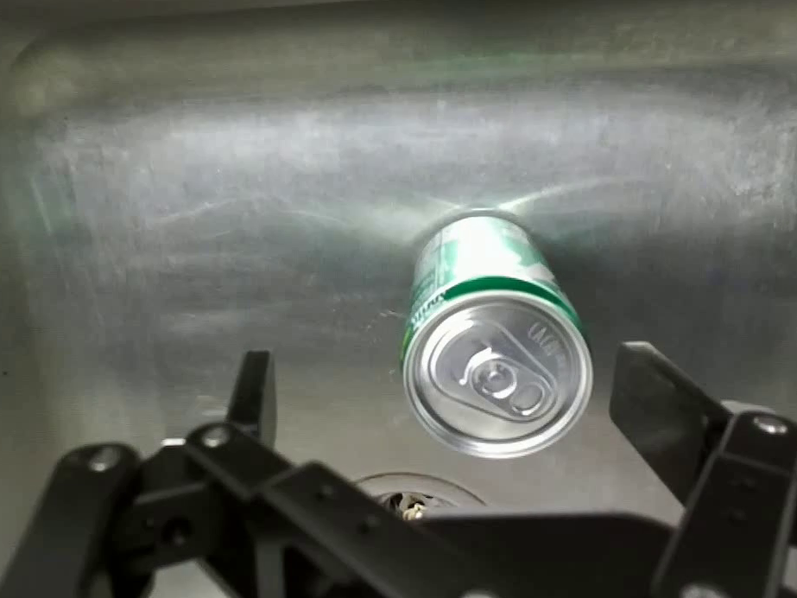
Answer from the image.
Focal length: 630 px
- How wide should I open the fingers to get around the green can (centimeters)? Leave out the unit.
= 5.1
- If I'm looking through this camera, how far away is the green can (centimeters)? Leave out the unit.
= 18.0
